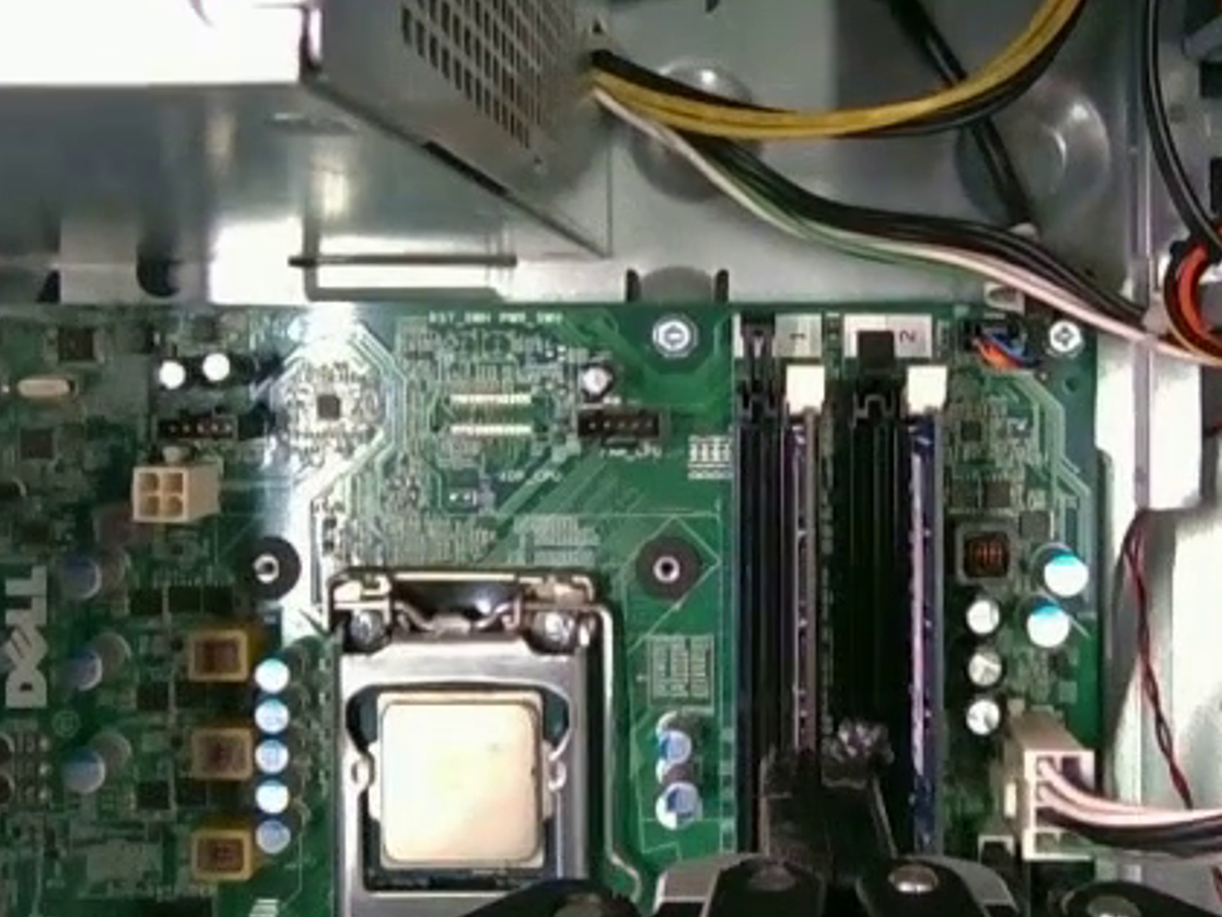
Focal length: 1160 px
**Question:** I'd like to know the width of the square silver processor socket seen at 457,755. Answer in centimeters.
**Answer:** ~3.1 centimeters.

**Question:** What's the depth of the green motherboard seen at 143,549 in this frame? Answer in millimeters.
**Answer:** ~214 millimeters.

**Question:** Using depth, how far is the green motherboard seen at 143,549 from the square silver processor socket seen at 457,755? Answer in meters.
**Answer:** ~0.071 meters.

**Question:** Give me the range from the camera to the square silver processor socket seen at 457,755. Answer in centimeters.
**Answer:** ~20.8 centimeters.

